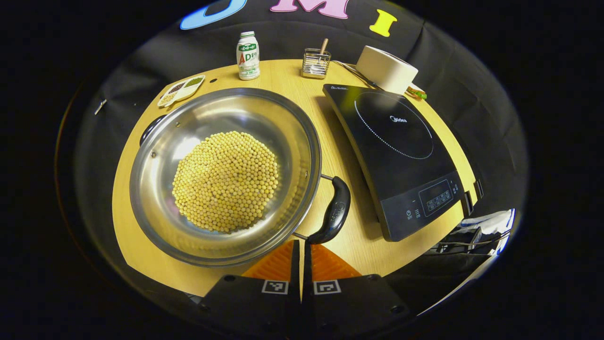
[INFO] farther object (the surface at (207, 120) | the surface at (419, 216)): the surface at (207, 120)
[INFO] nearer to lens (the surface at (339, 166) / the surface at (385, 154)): the surface at (385, 154)
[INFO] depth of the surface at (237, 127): 22.7 centimetres
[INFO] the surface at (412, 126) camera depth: 23.8 centimetres
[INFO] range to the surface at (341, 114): 22.9 centimetres
